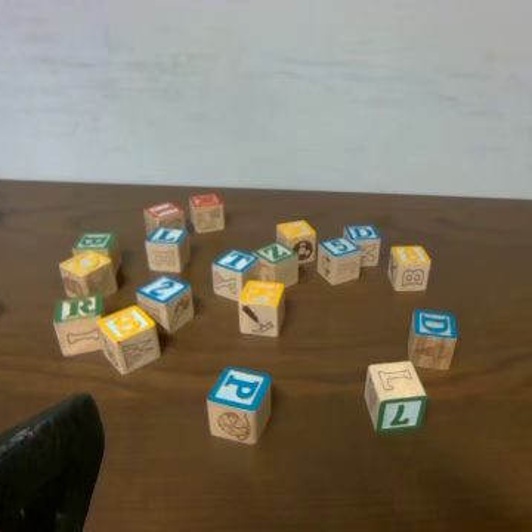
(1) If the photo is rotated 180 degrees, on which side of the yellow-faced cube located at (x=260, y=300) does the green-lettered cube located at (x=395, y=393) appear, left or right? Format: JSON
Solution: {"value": "left"}
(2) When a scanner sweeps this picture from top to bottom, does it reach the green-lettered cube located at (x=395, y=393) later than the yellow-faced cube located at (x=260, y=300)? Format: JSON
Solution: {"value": "yes"}
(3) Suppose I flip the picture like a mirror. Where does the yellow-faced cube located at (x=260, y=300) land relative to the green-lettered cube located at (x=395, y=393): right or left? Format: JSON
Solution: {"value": "right"}
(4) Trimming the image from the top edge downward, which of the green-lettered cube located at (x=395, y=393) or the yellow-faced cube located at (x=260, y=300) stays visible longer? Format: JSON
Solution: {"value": "the green-lettered cube"}
